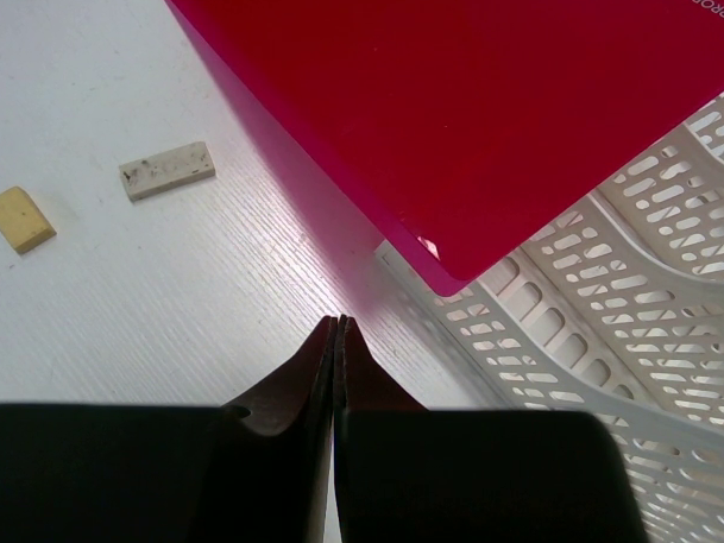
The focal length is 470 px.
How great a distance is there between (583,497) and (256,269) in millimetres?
278

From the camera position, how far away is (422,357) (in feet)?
0.993

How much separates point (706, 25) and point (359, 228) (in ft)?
0.728

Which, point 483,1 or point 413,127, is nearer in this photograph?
point 413,127

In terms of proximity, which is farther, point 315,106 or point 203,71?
point 203,71

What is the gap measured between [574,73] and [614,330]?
164mm

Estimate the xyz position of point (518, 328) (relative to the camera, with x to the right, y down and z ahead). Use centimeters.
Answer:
(7.6, 2.8, 22.5)

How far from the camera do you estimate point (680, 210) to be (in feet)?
1.001

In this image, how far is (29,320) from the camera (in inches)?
10.48

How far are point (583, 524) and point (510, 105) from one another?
24.5cm

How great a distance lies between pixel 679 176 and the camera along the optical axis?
29.1 cm

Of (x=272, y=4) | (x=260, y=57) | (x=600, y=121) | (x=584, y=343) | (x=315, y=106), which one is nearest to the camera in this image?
(x=600, y=121)

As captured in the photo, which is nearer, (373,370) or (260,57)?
(373,370)

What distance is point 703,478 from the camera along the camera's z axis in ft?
0.605

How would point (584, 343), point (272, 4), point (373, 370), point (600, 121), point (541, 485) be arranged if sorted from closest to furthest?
1. point (541, 485)
2. point (373, 370)
3. point (600, 121)
4. point (272, 4)
5. point (584, 343)

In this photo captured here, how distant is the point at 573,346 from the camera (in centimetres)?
32.0

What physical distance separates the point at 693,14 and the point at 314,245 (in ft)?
0.820

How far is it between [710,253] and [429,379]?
0.685ft

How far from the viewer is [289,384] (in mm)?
91

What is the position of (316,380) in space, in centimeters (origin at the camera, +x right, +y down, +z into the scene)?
(-0.9, 2.2, 9.3)

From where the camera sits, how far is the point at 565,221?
0.272 metres

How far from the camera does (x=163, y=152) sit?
288mm

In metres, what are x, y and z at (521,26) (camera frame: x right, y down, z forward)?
(0.091, -0.140, 0.266)
